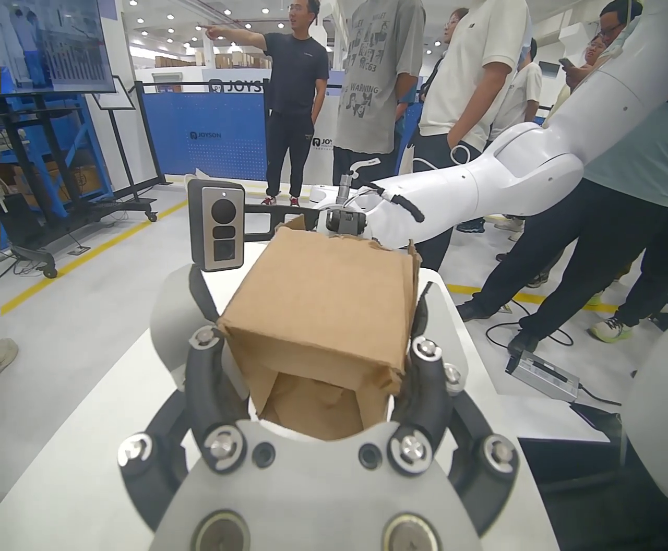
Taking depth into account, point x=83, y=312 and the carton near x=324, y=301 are 1.72 m apart.
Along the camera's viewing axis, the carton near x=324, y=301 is 0.10 m out.
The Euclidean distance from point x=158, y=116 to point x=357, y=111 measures 2.75 m.
